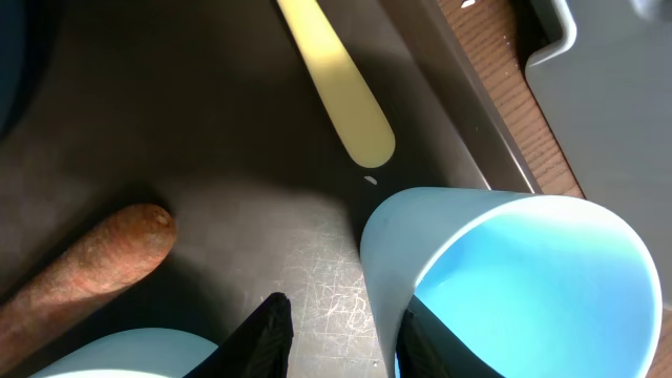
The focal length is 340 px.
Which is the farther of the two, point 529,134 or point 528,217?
point 529,134

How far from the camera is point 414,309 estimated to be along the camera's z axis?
0.264ft

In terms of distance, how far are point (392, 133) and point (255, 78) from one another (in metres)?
0.06

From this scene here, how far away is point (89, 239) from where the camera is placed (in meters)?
0.12

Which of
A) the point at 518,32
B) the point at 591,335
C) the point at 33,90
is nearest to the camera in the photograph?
the point at 591,335

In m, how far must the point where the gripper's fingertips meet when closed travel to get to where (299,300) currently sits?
0.07

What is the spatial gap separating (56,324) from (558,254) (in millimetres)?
187

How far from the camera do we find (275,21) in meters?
0.14

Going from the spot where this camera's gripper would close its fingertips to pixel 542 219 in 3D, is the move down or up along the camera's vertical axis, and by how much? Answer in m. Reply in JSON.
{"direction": "up", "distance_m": 0.024}

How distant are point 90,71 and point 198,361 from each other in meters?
0.12

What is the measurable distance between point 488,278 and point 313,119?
102 mm

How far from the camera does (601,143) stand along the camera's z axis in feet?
0.50

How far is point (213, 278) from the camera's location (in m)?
0.16

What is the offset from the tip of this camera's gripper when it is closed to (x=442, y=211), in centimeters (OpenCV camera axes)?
(3.1, -2.7, 0.2)

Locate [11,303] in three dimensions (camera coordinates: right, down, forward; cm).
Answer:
(-12.5, 4.3, 12.9)

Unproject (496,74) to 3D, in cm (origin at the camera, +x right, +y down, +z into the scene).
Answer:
(7.5, -5.5, 16.2)

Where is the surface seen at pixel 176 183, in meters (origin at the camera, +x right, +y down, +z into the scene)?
(-0.070, -0.003, 0.147)

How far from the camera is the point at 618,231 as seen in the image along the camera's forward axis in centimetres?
9.1

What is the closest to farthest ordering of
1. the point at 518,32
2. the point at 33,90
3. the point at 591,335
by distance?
the point at 591,335, the point at 33,90, the point at 518,32

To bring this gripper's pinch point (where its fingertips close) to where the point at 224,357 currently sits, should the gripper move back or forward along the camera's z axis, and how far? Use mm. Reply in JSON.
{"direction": "back", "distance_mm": 36}

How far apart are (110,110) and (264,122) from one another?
0.06 metres

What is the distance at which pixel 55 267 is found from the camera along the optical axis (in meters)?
0.12

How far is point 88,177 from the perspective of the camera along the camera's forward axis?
0.14 meters

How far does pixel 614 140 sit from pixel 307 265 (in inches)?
5.73

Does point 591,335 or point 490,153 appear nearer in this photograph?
point 591,335

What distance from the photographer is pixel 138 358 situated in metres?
0.12
